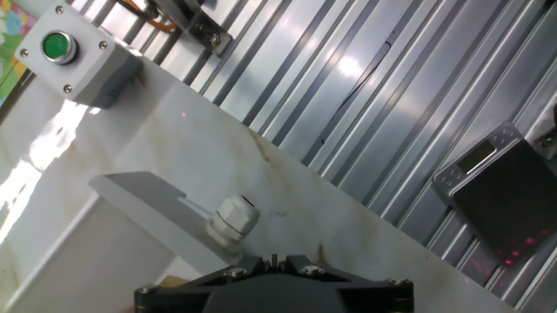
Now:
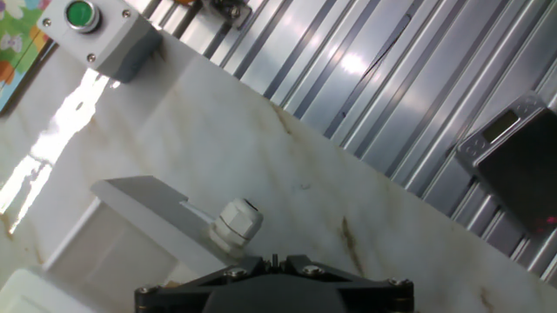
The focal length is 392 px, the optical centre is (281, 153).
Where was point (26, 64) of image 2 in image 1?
[7, 90]
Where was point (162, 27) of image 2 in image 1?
[143, 52]
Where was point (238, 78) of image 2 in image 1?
[217, 105]
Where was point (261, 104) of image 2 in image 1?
[240, 131]
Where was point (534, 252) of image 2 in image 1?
[508, 282]
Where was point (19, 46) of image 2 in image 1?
[0, 71]
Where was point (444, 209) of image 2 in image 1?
[419, 238]
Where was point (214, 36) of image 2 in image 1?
[195, 61]
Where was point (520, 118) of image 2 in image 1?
[496, 149]
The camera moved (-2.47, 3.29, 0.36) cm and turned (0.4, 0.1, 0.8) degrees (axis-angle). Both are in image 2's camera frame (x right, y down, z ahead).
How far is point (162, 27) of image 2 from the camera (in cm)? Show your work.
In image 1: (143, 52)
Lens distortion: small
Corrected for the turn = (143, 52) rotated by (-0.4, -0.1, -0.8) degrees = (141, 57)
Disparity in y = 57 - 27 = 30 px
Pixels from centre = 57 - 153 = -96 px
Depth = (focal length · move down - pixels from centre · move ahead) / disparity = (392 · 3.29 - (-96) · 0.36) / 30 = (1289.68 - (-34.56)) / 30 = 1324.24 / 30 = 44.1 cm
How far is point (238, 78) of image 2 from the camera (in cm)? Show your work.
In image 1: (217, 105)
Lens distortion: small
Corrected for the turn = (217, 105) rotated by (-0.4, -0.1, -0.8) degrees = (216, 109)
Disparity in y = 109 - 78 = 31 px
Pixels from centre = 109 - 153 = -44 px
Depth = (focal length · move down - pixels from centre · move ahead) / disparity = (392 · 3.29 - (-44) · 0.36) / 31 = (1289.68 - (-15.84)) / 31 = 1305.52 / 31 = 42.1 cm
